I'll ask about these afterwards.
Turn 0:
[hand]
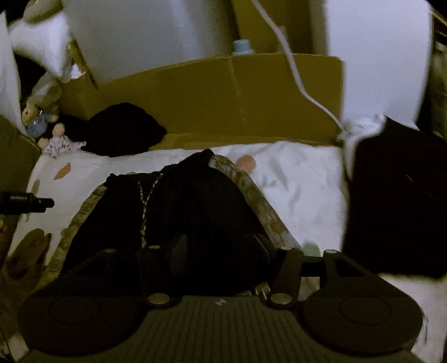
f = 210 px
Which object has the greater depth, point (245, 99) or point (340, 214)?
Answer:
point (245, 99)
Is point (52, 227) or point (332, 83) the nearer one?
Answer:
point (332, 83)
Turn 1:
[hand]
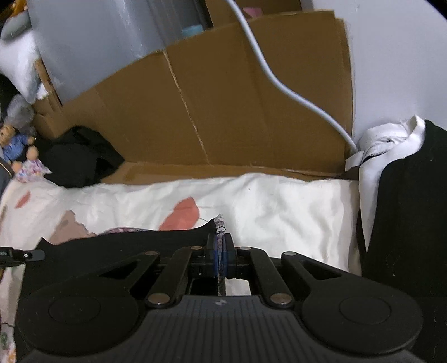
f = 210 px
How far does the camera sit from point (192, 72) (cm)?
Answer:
24.5
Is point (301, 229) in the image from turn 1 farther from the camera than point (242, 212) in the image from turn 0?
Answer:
no
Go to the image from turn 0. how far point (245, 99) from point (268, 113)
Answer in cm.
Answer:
6.1
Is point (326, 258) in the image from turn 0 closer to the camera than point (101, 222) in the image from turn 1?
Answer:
yes
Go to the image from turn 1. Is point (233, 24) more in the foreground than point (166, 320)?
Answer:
no
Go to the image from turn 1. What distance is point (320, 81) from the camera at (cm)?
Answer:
18.2
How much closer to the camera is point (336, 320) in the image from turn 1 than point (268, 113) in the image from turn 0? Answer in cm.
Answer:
40.4
